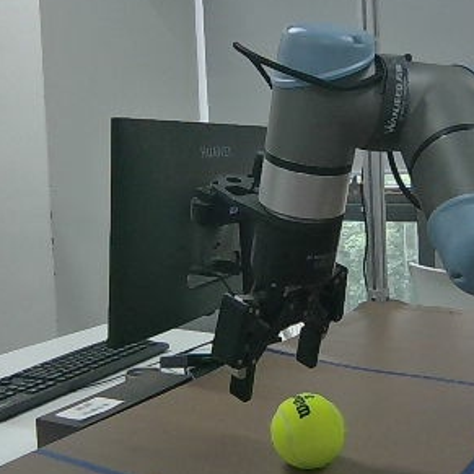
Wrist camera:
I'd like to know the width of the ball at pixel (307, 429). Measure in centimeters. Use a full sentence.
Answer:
The breadth of the ball at pixel (307, 429) is about 6.7 centimeters.
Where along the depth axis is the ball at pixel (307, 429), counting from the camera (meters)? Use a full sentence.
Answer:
The ball at pixel (307, 429) sits 0.677 meters from the camera.
